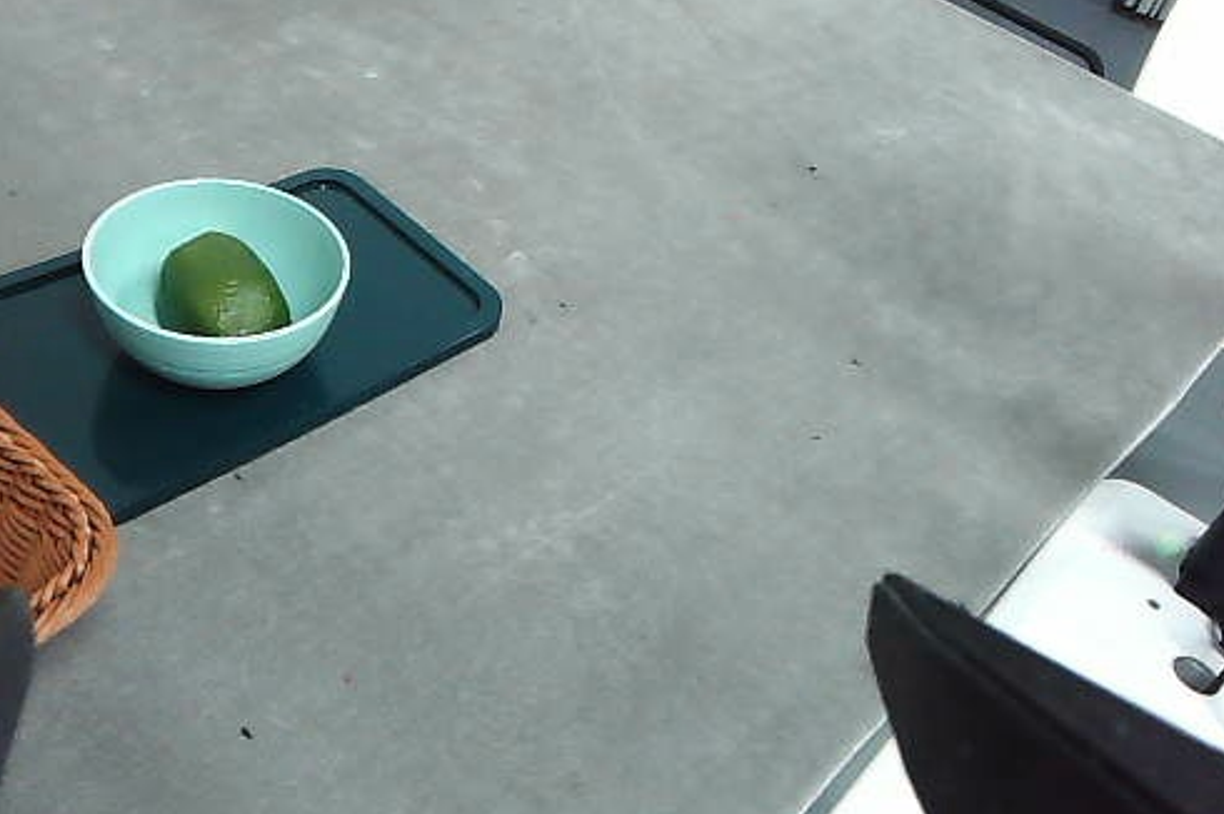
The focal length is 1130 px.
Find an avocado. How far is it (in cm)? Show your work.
Position in the image: (226, 288)
Edge pixels: (158, 284), (278, 284)
Span in the image = 278 - 158 = 120 px
Actual span ≈ 5.7 cm
Distance = focal length · actual span / span in the image = 1130 · 5.7 / 120 = 53.7 cm
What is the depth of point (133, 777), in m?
0.404
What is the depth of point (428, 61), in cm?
81.5
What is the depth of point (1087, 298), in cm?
72.1
